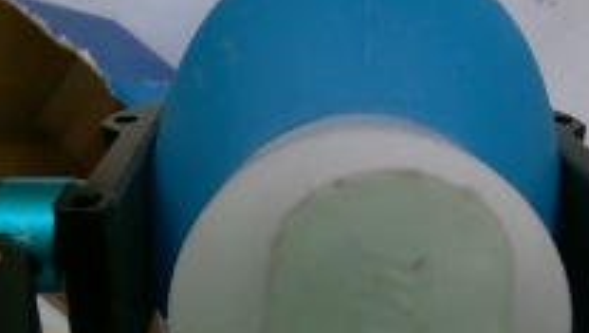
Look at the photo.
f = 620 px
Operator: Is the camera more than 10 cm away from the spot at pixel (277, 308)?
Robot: No.
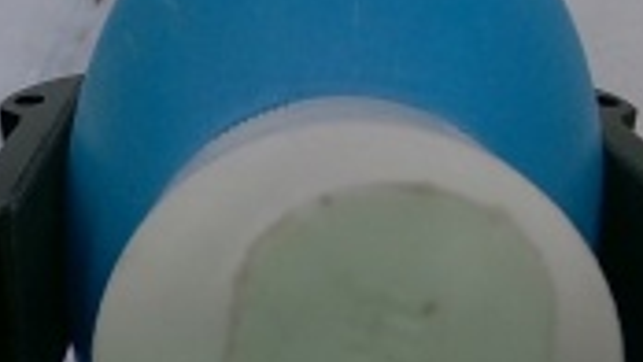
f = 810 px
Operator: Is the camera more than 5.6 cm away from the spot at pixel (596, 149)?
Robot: Yes.
